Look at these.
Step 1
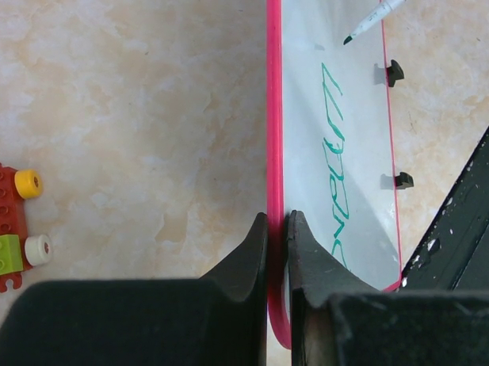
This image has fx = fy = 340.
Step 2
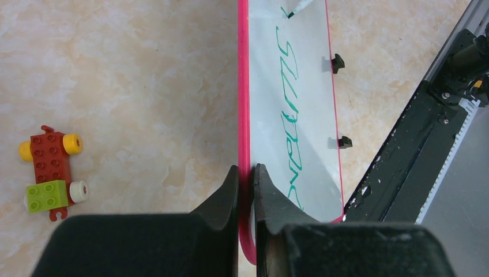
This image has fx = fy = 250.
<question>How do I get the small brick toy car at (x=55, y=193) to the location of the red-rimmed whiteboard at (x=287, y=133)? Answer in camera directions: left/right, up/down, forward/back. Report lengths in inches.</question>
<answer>Right: 10.1in, up: 2.7in, back: 3.2in.</answer>
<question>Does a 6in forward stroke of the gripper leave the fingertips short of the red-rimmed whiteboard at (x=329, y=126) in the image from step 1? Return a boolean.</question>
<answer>False</answer>
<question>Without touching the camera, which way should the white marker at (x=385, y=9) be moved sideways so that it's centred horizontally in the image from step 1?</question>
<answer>Left.</answer>
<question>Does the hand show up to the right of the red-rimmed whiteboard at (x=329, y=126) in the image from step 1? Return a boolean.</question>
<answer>False</answer>
